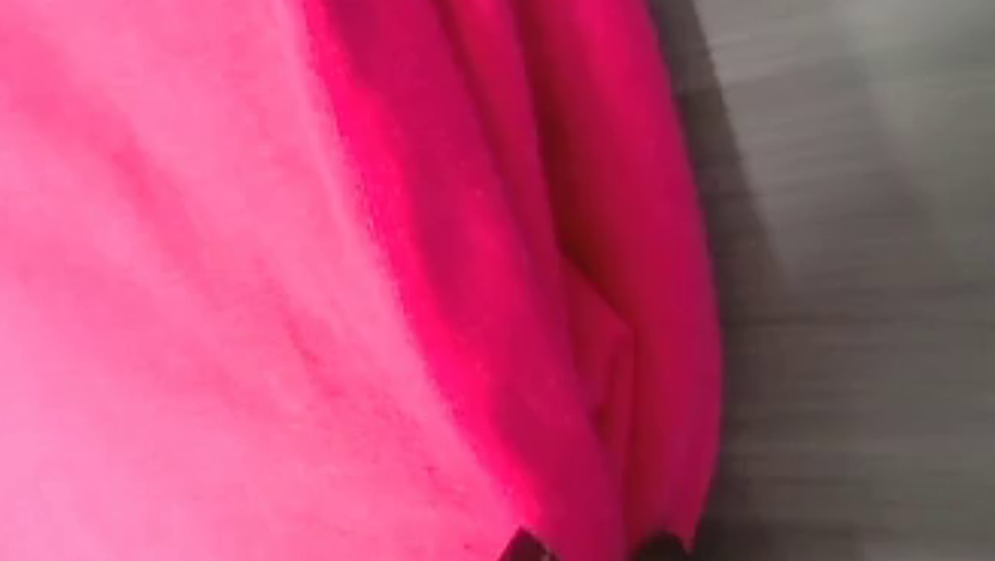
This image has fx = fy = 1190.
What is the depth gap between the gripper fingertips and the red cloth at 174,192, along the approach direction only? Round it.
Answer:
around 5 centimetres
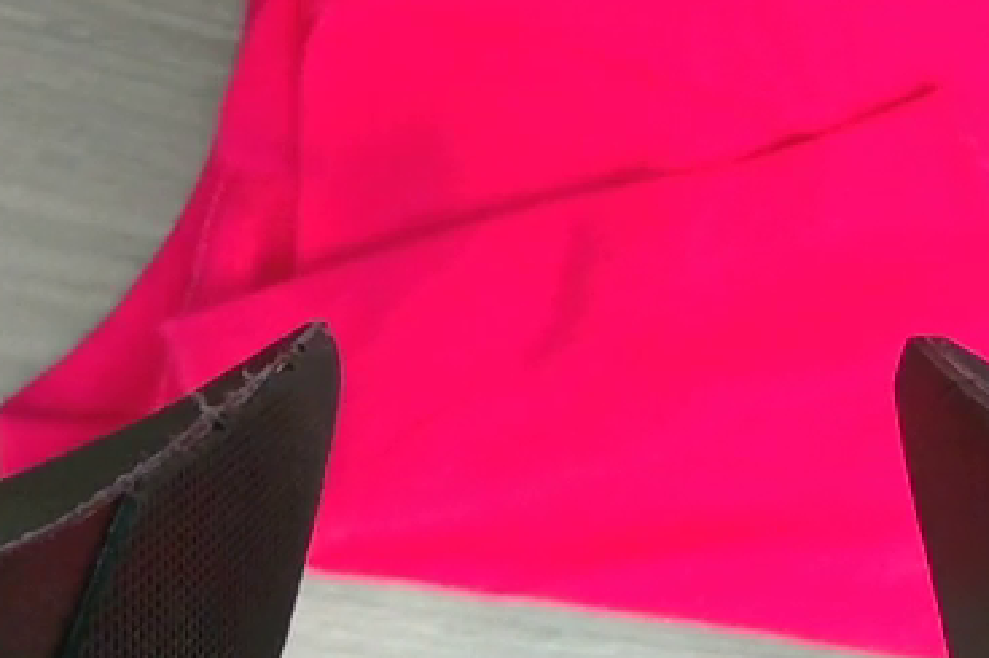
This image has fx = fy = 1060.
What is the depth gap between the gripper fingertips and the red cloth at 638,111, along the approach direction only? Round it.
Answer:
around 10 centimetres
